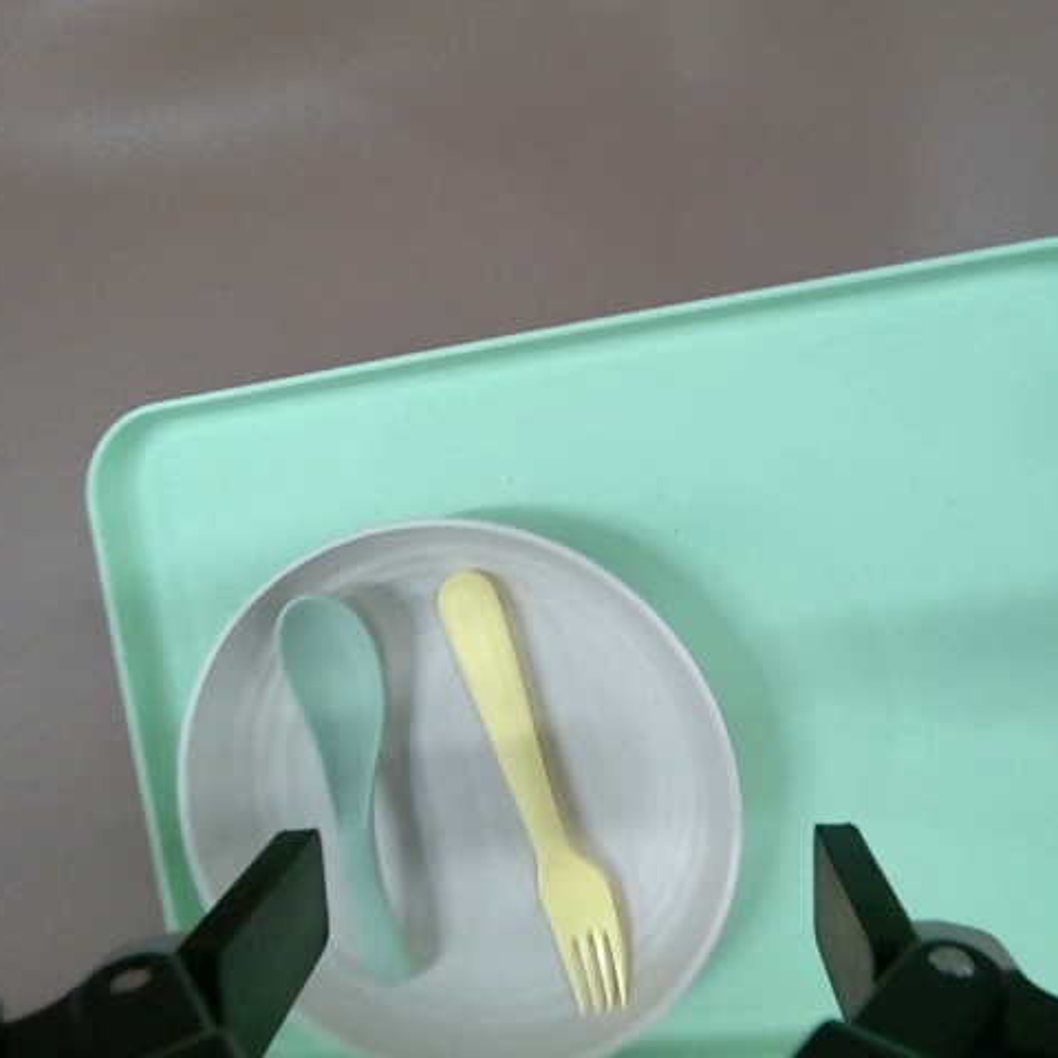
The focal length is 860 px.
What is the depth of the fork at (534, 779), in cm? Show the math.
Actual size ~ 16.2 cm
Edge pixels: (461, 571), (615, 1007)
Size in pixels = sqrt((615 - 461)**2 + (1007 - 571)**2) = 462 px
Distance from the camera = focal length * actual size / size in pixels = 860 * 16.2 / 462 = 30.2 cm
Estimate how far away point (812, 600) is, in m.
0.29
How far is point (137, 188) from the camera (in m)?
0.32
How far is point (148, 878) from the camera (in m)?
0.34
